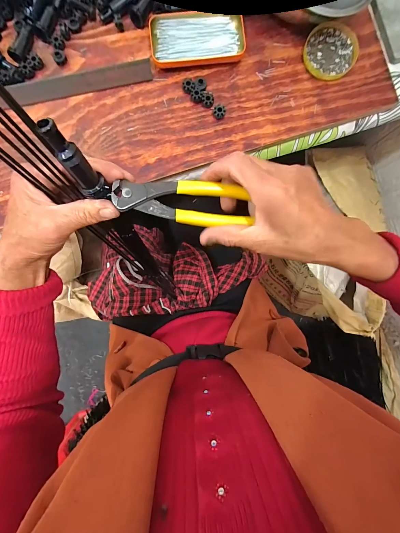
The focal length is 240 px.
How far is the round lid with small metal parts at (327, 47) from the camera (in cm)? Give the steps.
Edges: (331, 21), (331, 81)
Actual size ≈ 9.7 cm
Size in pixels = 81 − 21 = 60 px
Distance from the camera = focal length × actual size / size in pixels = 240 × 9.7 / 60 = 38.8 cm
